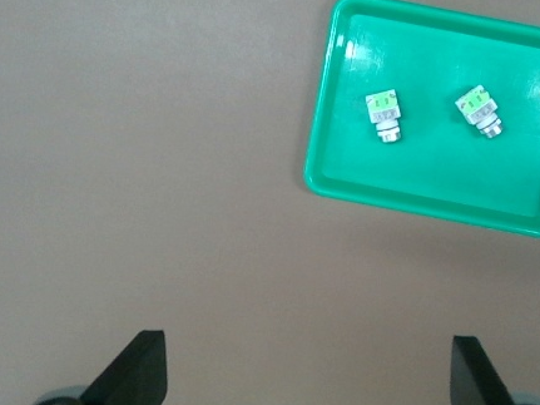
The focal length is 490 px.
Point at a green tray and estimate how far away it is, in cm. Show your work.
Position in the image: (506, 182)
Endpoints: (435, 216), (473, 15)
Span in the image = √((473 − 435)² + (216 − 15)²) = 205 px
Real span ≈ 25.1 cm
Distance from the camera = focal length × real span ÷ span in the image = 490 × 25.1 ÷ 205 = 60.0 cm
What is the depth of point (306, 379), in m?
0.703
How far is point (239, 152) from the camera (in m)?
0.646
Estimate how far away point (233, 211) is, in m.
0.661
